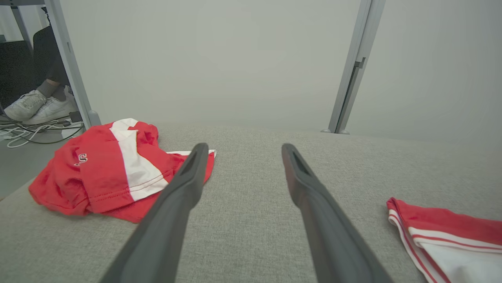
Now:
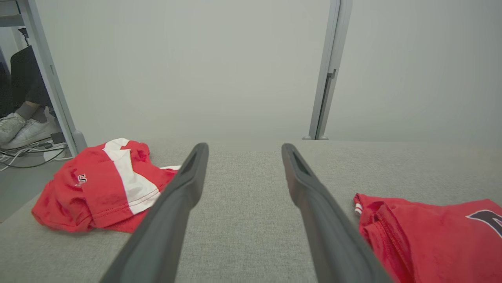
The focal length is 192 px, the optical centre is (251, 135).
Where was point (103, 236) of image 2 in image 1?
[100, 221]
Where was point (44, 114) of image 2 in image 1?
[64, 93]
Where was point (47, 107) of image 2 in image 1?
[66, 86]
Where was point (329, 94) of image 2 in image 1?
[354, 84]
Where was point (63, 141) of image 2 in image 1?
[80, 120]
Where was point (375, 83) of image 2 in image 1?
[407, 76]
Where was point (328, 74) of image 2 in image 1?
[356, 62]
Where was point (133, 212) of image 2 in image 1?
[134, 198]
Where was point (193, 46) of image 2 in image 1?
[211, 25]
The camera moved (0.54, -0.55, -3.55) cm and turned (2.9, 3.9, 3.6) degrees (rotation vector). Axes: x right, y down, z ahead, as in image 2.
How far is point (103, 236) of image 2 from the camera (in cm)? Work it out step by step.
In image 1: (100, 221)
Lens distortion: too large to triangulate
Depth ≈ 22.6 cm
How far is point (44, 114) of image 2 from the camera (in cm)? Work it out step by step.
In image 1: (64, 93)
Lens distortion: too large to triangulate
Depth ≈ 118.3 cm
